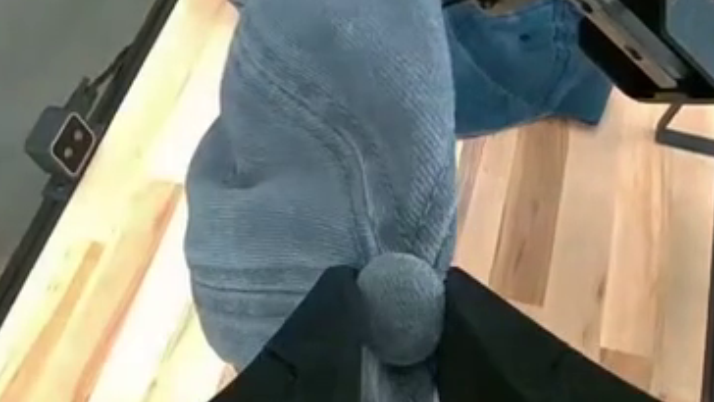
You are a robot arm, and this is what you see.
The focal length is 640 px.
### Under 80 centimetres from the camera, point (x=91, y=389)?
Yep.

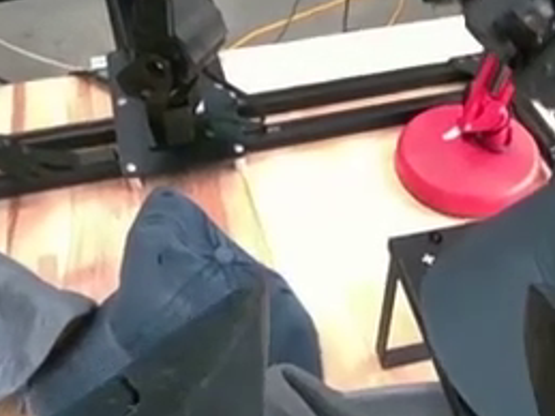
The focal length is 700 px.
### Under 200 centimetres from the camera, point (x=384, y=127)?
Yep.

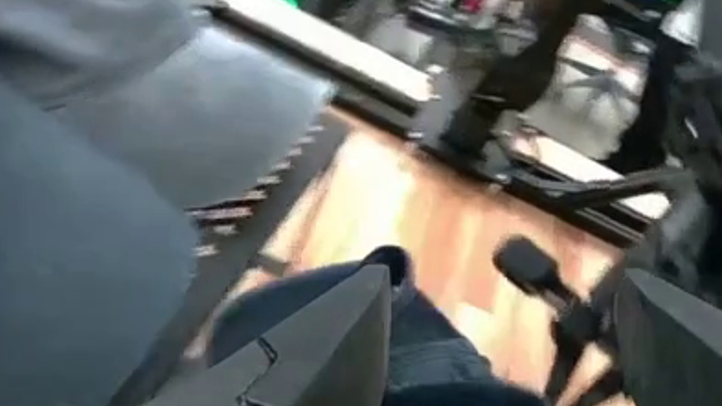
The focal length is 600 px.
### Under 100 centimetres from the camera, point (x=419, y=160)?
Yep.

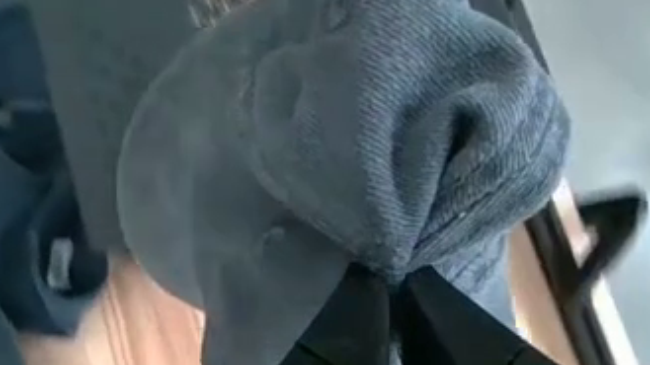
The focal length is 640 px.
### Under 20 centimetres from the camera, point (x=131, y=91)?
Nope.

